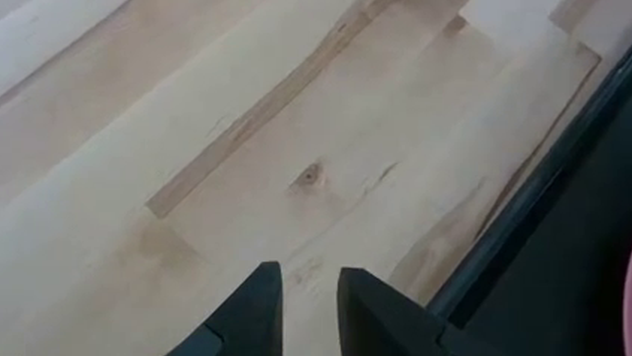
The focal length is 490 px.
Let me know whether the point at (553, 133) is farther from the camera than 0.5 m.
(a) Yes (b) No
(b) No

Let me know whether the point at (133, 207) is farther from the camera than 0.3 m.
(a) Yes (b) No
(b) No

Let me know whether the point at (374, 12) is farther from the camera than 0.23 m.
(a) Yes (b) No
(a) Yes

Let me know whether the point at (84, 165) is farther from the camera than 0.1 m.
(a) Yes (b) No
(a) Yes

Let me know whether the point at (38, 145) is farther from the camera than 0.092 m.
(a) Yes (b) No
(a) Yes

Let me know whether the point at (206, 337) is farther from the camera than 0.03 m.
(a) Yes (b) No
(a) Yes

